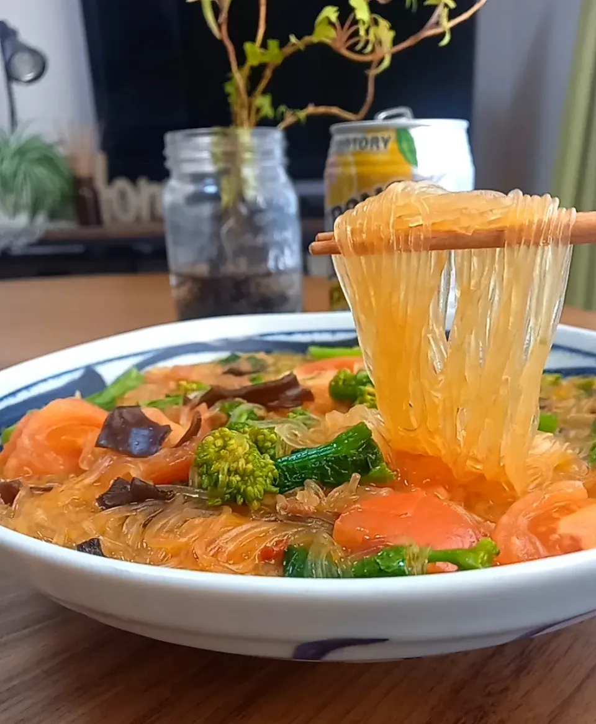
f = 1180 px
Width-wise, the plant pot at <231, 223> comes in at 7.1cm.
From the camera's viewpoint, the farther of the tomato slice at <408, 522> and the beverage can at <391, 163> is the beverage can.
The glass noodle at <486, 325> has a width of 6.4cm.
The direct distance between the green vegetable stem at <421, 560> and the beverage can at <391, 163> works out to 28.4cm.
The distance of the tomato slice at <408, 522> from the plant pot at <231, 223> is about 32.2cm.
